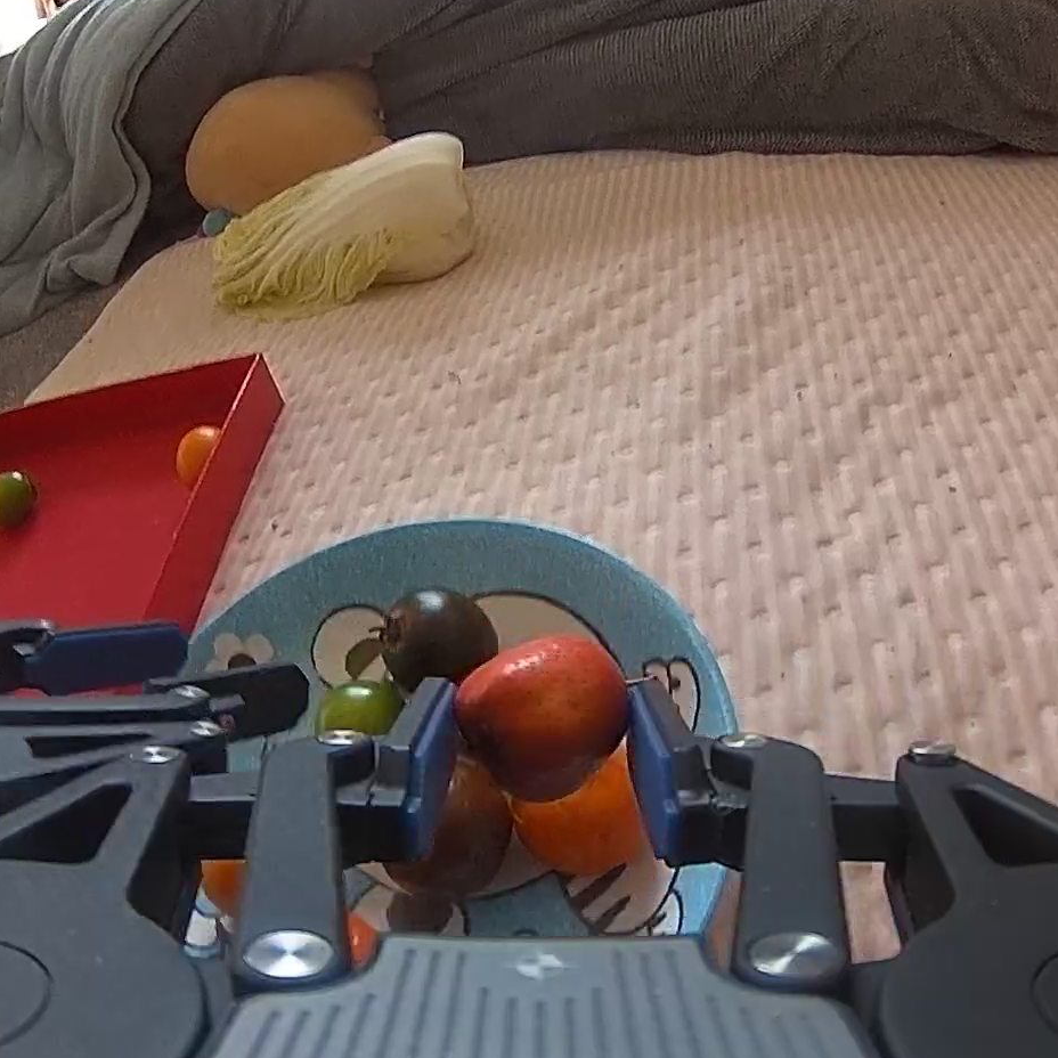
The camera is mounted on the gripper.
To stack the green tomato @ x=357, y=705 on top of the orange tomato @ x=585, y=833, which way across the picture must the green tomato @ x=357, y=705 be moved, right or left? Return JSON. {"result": "right"}
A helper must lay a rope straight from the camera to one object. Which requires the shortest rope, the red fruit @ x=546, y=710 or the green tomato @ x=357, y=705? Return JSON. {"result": "the red fruit"}
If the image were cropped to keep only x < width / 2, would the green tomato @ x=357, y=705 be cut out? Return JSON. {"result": "no"}
